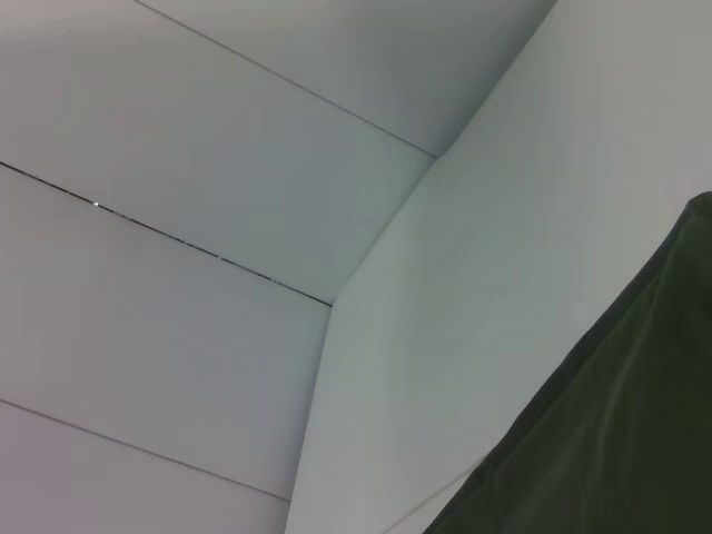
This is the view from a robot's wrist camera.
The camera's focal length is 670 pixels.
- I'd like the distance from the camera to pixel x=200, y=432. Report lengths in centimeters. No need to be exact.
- Roughly 105 cm from the viewpoint.
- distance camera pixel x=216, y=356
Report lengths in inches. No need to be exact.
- 44 in.
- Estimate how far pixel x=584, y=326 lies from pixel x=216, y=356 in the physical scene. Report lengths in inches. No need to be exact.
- It's about 30 in.
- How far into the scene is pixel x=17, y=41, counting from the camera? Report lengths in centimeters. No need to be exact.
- It's 97 cm away.
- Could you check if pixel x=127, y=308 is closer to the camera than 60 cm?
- no
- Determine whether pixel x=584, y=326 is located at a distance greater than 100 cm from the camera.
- no
